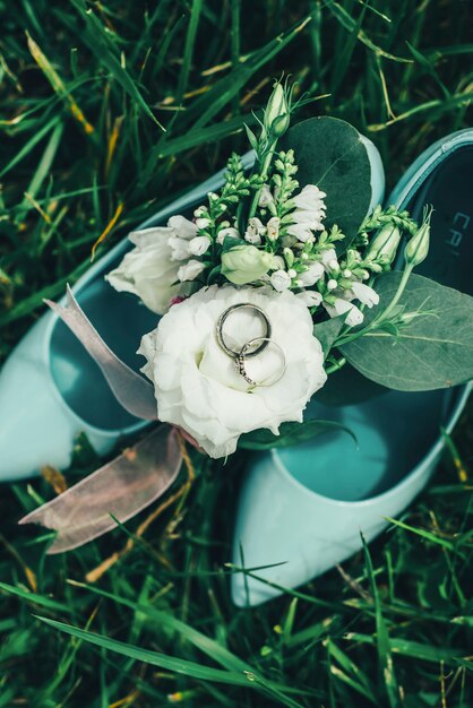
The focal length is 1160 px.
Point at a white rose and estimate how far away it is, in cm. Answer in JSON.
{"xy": [216, 376], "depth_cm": 43.9}
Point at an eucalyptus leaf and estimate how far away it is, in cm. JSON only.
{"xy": [334, 169], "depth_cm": 48.7}
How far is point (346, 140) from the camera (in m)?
0.48
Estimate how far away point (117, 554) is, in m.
0.61
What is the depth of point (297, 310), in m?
0.44
